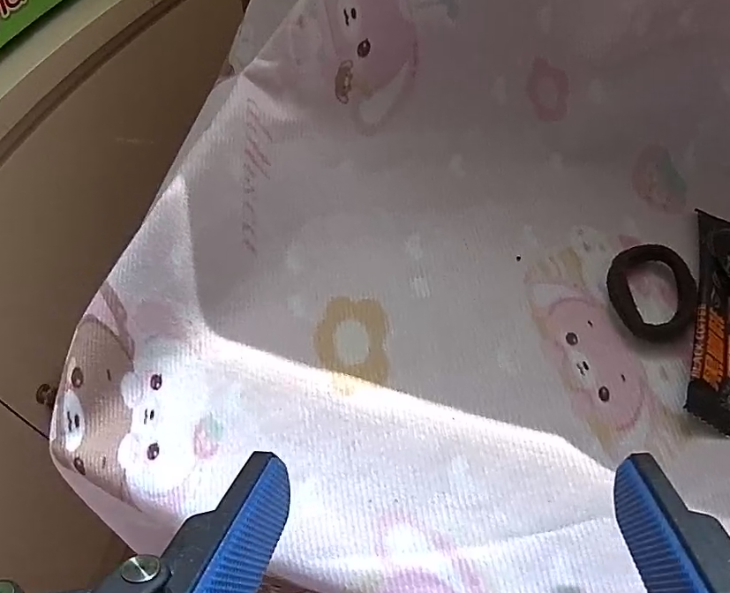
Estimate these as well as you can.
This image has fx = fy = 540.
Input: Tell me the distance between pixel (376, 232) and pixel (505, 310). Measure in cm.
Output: 5.5 cm
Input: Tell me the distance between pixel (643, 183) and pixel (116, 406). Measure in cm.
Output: 22.3 cm
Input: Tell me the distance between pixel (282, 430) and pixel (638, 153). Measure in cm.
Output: 18.3 cm
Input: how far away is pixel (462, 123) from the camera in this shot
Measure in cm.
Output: 21.2 cm
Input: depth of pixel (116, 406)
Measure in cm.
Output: 16.6 cm
